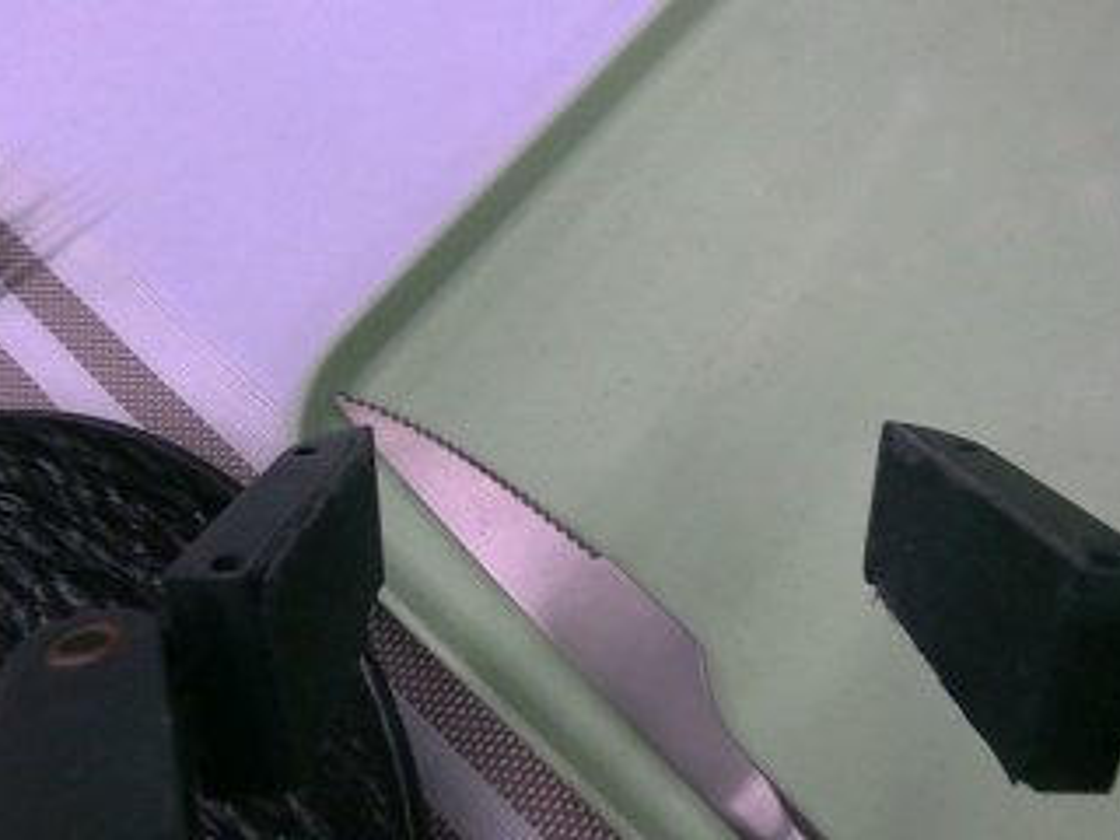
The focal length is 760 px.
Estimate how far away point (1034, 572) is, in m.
0.070
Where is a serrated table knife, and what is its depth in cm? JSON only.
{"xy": [526, 533], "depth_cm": 16.8}
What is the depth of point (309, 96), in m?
0.218
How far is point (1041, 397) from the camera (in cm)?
16.7
